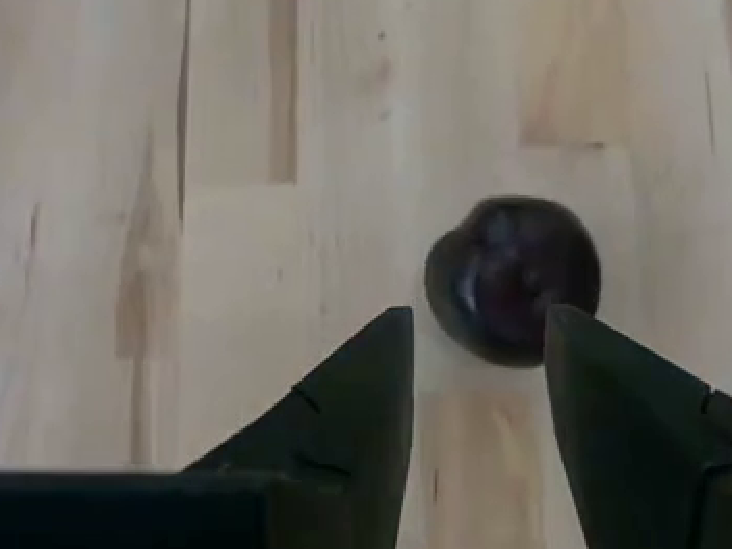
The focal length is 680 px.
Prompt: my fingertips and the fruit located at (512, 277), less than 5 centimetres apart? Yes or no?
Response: No.

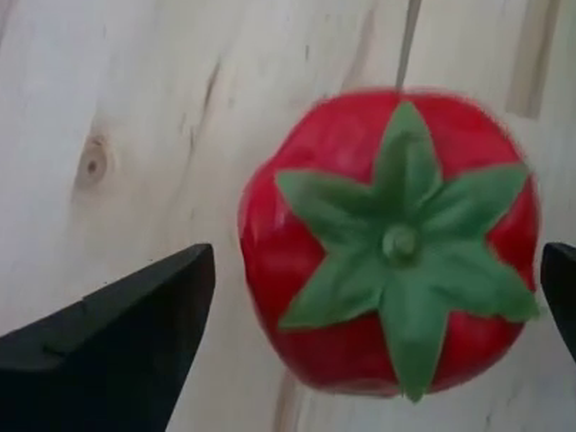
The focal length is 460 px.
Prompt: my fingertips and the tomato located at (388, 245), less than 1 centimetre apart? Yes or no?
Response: No.

